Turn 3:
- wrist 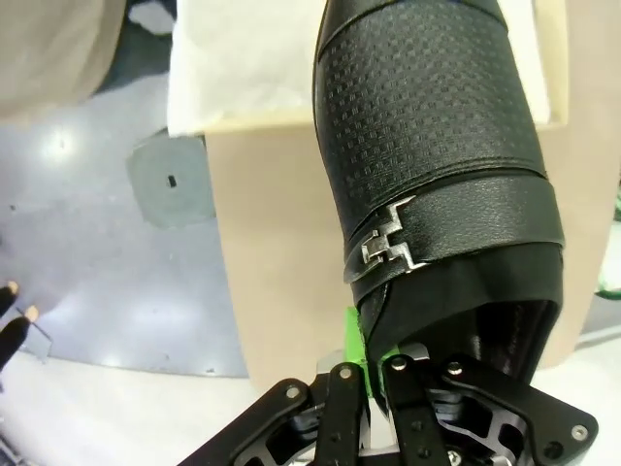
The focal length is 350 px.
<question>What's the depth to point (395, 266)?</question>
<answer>4.4 inches</answer>
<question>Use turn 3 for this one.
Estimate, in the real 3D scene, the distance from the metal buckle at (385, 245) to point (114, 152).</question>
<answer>59.9 inches</answer>
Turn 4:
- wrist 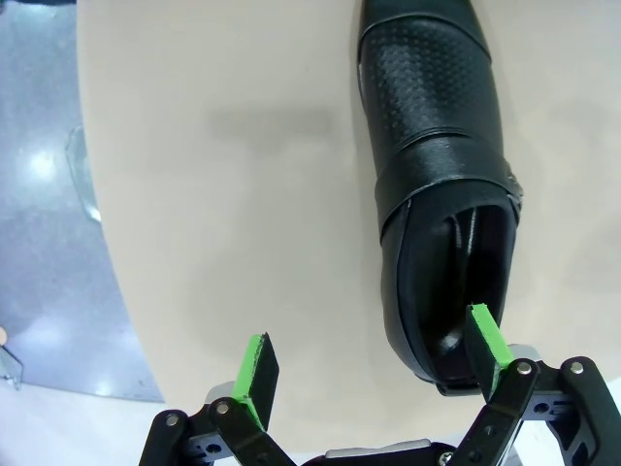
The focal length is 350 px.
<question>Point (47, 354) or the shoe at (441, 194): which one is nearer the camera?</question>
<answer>the shoe at (441, 194)</answer>
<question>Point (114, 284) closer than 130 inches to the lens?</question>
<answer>yes</answer>
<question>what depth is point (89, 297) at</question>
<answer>51.8 inches</answer>
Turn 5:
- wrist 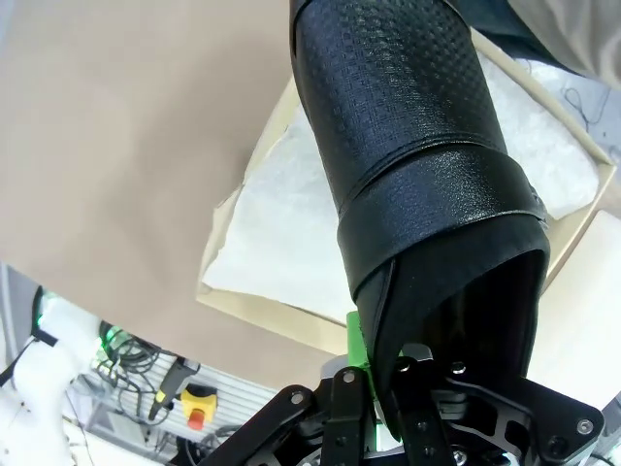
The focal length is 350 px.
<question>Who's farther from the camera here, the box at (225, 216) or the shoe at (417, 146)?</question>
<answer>the box</answer>
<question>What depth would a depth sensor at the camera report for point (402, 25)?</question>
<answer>3.8 inches</answer>
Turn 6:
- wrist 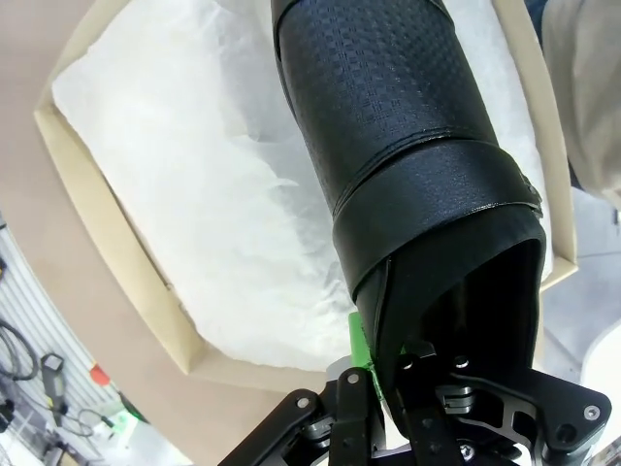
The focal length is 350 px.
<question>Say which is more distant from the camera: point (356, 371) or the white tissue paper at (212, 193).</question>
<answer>the white tissue paper at (212, 193)</answer>
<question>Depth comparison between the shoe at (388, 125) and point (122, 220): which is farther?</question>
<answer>point (122, 220)</answer>
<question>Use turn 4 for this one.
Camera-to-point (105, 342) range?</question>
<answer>55.1 inches</answer>
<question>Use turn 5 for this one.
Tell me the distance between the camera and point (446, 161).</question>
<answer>3.5 inches</answer>
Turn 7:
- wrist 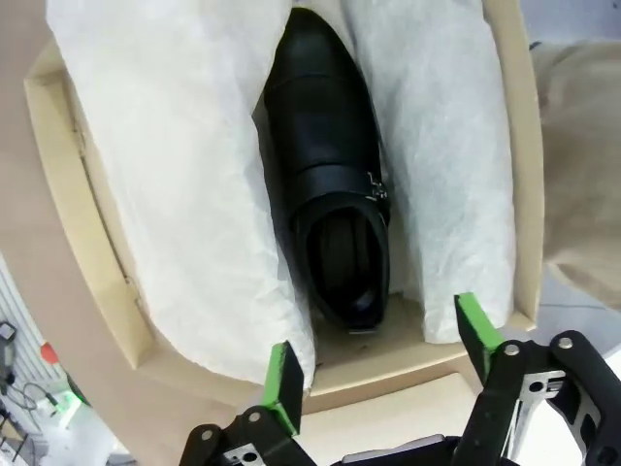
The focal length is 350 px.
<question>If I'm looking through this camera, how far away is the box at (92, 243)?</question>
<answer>12.3 inches</answer>
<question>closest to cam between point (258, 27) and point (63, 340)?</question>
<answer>point (258, 27)</answer>
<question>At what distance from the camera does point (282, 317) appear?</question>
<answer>9.6 inches</answer>
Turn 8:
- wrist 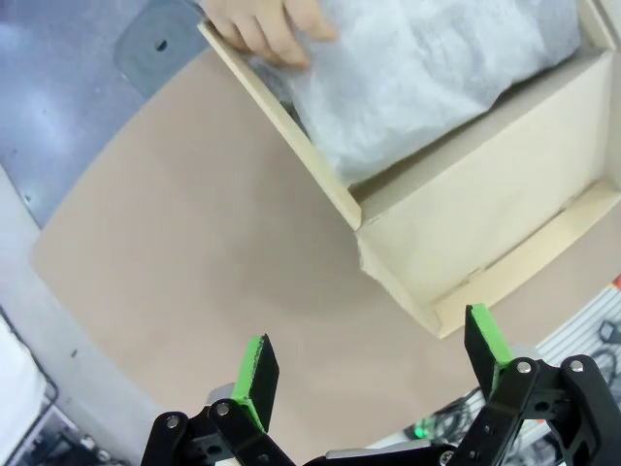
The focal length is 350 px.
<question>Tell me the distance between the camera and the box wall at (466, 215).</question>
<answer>12.3 inches</answer>
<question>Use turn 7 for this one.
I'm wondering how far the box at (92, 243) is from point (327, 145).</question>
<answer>10.2 inches</answer>
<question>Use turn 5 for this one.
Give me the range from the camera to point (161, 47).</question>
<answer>13.1 inches</answer>
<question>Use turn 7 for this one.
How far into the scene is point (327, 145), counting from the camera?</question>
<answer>9.0 inches</answer>
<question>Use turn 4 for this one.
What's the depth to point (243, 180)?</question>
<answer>9.1 inches</answer>
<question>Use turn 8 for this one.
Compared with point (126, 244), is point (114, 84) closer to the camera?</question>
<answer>no</answer>
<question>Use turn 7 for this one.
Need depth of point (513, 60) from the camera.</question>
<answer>8.0 inches</answer>
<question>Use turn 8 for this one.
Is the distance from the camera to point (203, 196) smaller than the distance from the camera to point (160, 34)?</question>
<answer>yes</answer>
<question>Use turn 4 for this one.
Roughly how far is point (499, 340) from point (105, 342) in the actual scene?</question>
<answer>67.4 inches</answer>
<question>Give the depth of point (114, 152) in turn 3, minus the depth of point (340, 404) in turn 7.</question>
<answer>34.9 inches</answer>
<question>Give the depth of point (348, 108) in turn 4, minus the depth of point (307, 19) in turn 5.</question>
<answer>4.2 inches</answer>
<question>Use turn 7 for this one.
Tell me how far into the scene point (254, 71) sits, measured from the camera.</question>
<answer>7.6 inches</answer>
